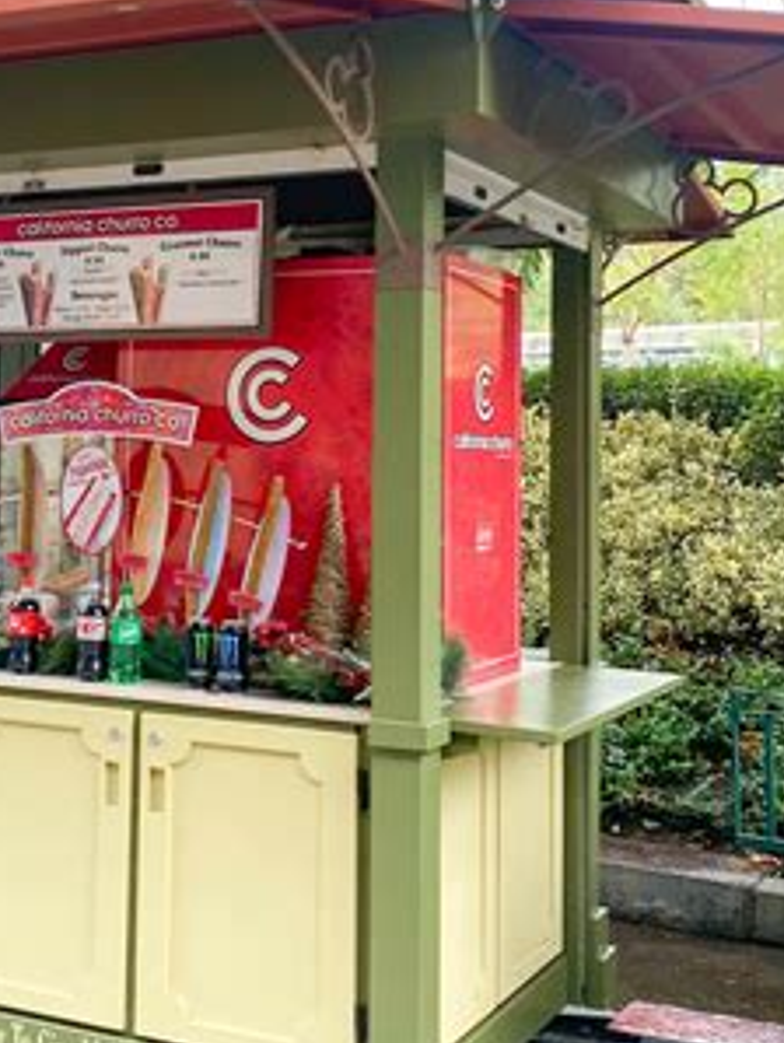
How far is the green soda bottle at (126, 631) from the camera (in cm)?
393.9
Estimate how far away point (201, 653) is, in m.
3.873
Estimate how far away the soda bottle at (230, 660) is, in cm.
381.8
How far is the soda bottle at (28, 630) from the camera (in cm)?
413.7
